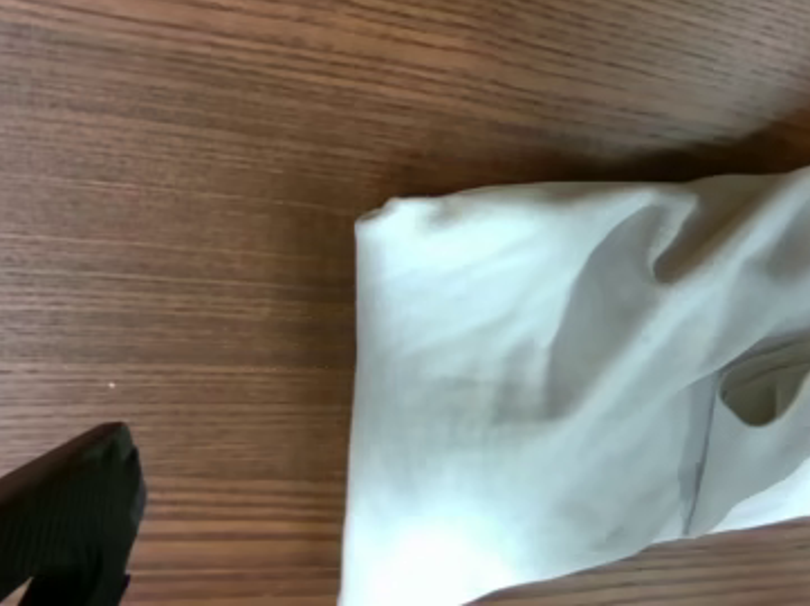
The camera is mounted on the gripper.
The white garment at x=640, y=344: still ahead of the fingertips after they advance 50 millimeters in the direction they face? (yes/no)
yes
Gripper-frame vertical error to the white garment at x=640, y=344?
down 69 millimeters
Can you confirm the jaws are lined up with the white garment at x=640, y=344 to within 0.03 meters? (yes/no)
no
